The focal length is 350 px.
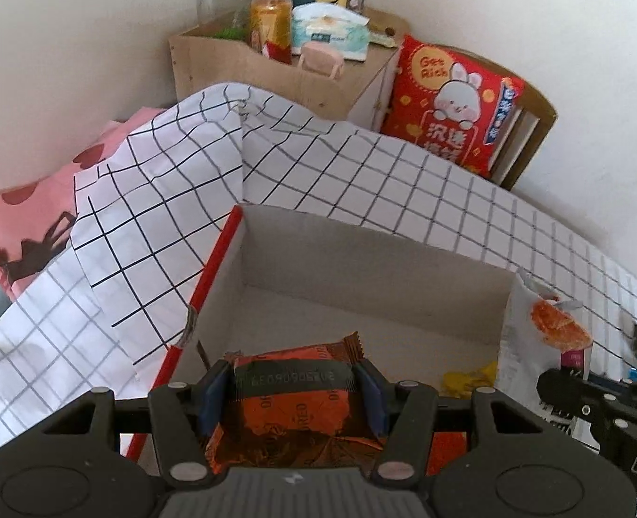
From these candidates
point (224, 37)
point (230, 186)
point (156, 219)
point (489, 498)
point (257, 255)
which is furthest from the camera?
point (224, 37)

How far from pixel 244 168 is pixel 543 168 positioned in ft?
3.356

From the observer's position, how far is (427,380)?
30.2cm

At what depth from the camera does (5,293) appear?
29.0 centimetres

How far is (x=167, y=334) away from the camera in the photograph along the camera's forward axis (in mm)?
300

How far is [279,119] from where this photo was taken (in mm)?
510

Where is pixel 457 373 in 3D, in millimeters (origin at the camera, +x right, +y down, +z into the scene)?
(133, 105, 302)

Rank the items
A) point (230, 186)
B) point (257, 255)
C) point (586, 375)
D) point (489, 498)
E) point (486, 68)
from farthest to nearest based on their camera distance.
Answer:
point (486, 68)
point (230, 186)
point (257, 255)
point (586, 375)
point (489, 498)

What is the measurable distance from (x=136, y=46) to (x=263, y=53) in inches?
8.45

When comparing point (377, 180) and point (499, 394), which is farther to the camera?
point (377, 180)

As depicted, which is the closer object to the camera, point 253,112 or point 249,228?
point 249,228

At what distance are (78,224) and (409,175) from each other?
0.422m

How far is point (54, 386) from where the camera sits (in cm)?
23.8

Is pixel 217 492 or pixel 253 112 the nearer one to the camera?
pixel 217 492

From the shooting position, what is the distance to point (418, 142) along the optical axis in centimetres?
91.8

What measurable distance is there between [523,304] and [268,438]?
0.484ft

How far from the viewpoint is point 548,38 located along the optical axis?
0.672 m

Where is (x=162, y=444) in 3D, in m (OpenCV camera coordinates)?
(-0.033, 0.039, 0.062)

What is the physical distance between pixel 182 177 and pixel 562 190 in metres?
1.174

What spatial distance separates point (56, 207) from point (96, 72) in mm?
221

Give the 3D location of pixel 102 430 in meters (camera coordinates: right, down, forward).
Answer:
(-0.050, 0.039, 0.063)

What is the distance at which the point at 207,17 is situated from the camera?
466mm

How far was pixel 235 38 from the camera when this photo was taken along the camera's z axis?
1.653 feet
